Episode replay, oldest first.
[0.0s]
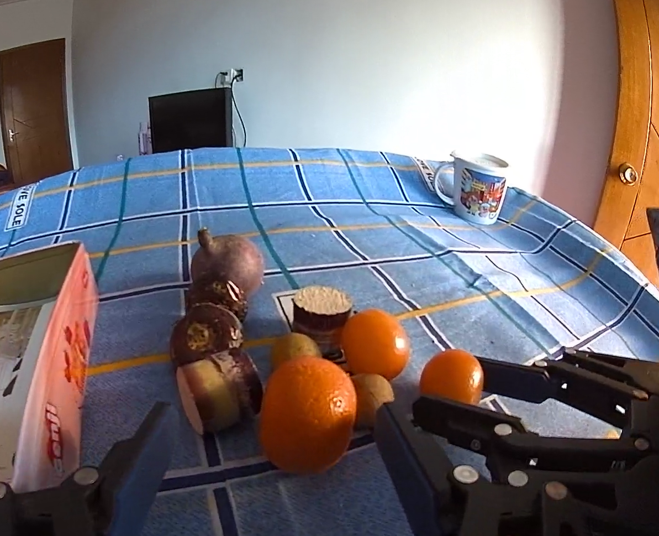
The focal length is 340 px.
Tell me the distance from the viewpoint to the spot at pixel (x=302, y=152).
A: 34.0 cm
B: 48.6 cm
B
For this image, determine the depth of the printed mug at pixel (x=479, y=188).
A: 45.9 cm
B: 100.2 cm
A
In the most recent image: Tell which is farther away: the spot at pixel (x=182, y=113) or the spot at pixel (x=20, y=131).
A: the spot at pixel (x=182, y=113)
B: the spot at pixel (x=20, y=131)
B
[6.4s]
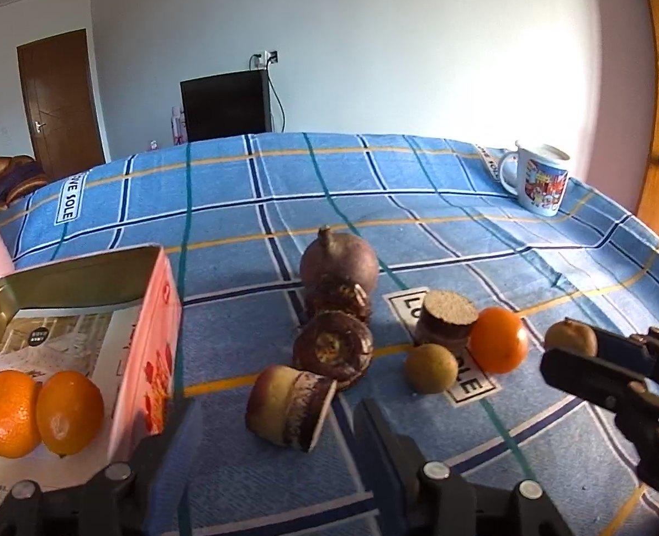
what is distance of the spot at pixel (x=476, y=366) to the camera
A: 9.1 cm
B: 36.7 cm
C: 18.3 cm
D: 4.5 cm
C
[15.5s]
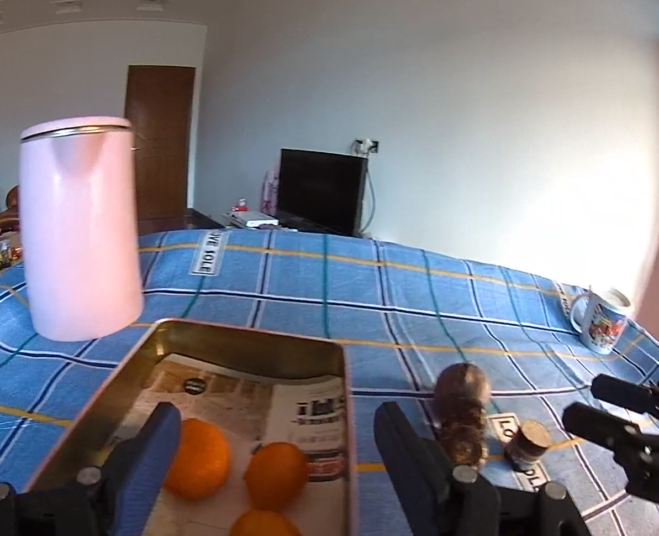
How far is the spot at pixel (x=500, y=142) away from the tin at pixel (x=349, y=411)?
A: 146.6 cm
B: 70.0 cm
A
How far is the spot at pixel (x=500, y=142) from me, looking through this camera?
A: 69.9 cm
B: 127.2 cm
B
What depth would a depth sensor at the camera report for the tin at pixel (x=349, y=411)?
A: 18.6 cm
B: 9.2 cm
A
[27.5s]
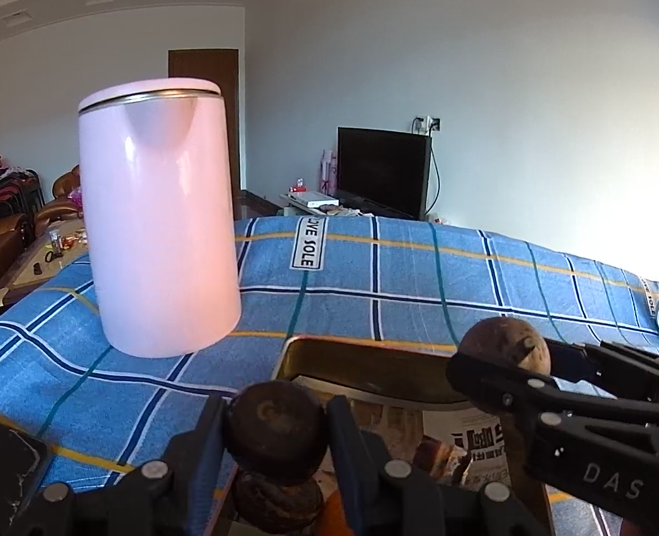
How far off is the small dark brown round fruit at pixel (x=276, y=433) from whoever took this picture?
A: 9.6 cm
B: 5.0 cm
A
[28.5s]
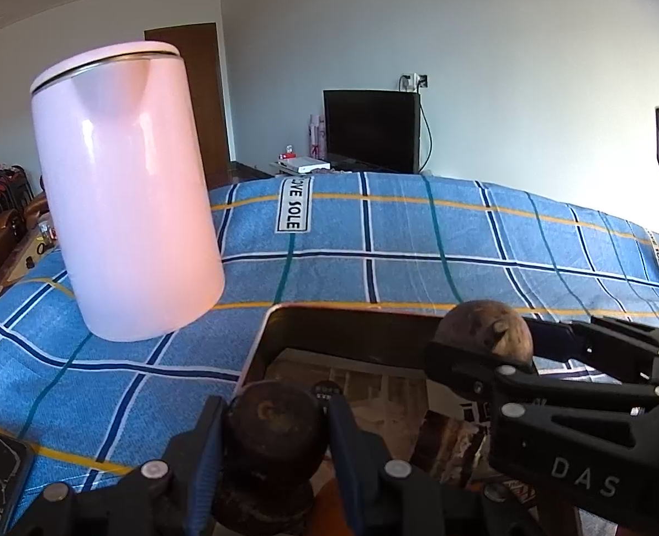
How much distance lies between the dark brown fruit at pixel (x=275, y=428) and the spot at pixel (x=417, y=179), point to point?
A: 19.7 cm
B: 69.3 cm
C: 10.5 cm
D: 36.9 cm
D
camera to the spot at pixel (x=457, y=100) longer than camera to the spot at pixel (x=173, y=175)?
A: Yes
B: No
A
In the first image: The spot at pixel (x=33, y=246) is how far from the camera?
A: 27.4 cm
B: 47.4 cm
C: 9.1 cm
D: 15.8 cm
A
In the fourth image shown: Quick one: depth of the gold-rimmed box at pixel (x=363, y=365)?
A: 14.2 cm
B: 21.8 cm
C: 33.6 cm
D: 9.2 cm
B
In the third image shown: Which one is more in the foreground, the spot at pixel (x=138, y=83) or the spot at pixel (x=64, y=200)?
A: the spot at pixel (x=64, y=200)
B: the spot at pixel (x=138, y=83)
A
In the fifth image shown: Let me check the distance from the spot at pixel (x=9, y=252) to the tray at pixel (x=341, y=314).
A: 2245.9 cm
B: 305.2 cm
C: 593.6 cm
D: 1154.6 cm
B
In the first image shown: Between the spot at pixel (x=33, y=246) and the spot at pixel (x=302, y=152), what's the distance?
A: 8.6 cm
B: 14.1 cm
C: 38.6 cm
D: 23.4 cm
C
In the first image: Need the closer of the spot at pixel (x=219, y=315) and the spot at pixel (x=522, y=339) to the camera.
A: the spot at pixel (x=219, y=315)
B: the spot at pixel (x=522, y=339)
A
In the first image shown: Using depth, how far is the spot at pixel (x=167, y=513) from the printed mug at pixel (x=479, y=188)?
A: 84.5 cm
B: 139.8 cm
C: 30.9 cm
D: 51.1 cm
D
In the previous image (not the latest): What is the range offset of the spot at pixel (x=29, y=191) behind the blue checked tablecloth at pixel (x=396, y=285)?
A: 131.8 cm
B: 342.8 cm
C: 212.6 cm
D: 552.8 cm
C
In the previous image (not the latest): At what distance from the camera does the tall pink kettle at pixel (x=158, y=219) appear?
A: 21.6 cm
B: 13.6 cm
A
